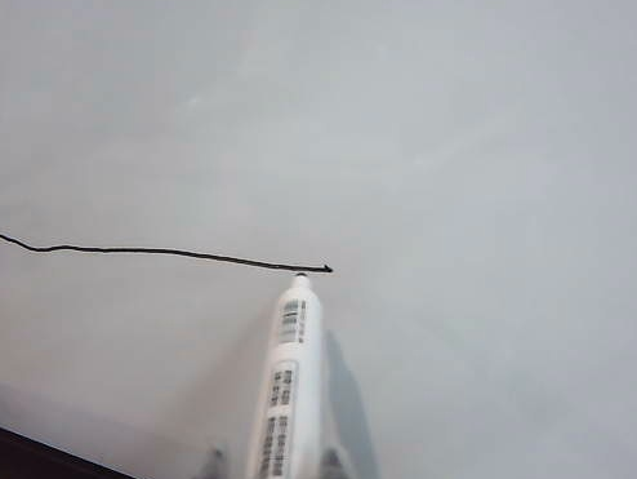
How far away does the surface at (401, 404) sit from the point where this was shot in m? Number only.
0.264
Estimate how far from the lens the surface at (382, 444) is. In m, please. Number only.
0.278
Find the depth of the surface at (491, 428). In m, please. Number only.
0.247
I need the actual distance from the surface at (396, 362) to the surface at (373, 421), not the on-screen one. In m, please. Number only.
0.038
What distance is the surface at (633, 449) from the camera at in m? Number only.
0.223
